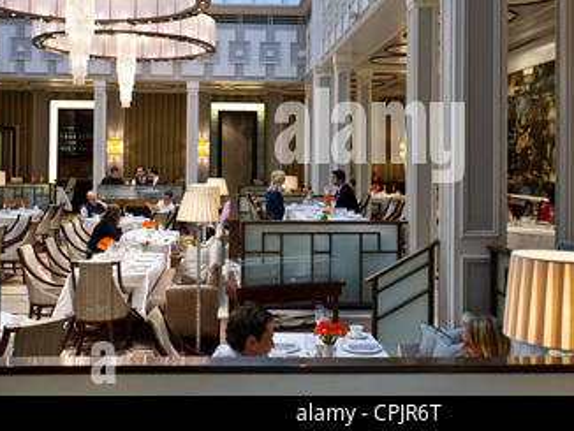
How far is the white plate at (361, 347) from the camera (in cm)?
432.4
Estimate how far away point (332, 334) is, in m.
4.117
